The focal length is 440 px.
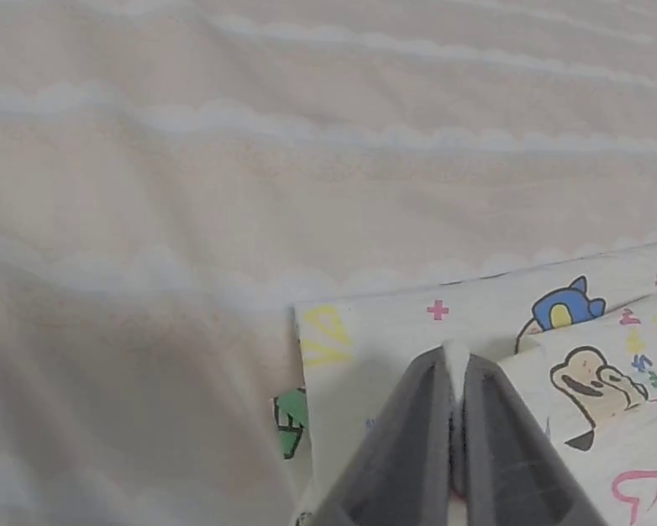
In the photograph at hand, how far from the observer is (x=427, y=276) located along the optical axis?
0.18 meters

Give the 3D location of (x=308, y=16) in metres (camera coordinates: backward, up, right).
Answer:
(-0.239, 0.146, -0.018)

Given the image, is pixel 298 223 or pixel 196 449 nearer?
pixel 196 449

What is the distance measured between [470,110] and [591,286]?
0.12 meters

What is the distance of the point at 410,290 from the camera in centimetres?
17.4

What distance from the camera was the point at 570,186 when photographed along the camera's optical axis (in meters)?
0.22

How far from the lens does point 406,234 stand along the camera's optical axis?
0.609 feet

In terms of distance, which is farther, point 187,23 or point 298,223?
point 187,23

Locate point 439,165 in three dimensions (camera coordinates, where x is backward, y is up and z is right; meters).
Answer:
(-0.206, 0.047, 0.054)

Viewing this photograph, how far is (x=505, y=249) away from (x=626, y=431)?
93mm

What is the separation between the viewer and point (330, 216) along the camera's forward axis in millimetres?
183

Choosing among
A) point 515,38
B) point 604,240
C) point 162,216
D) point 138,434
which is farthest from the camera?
point 515,38

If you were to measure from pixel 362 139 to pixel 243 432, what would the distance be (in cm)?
13.5

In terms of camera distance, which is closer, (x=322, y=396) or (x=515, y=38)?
(x=322, y=396)

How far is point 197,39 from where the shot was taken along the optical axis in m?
0.21

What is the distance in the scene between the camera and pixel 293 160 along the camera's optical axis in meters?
0.19

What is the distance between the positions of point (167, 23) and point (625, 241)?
0.915ft

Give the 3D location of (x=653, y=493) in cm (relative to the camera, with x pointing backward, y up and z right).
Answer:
(-12.6, -9.2, 10.6)

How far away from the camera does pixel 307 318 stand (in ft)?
0.50

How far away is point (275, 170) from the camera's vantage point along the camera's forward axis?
0.19m

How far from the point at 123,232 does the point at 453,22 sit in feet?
0.82

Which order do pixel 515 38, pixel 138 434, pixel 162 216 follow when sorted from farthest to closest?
pixel 515 38 → pixel 162 216 → pixel 138 434
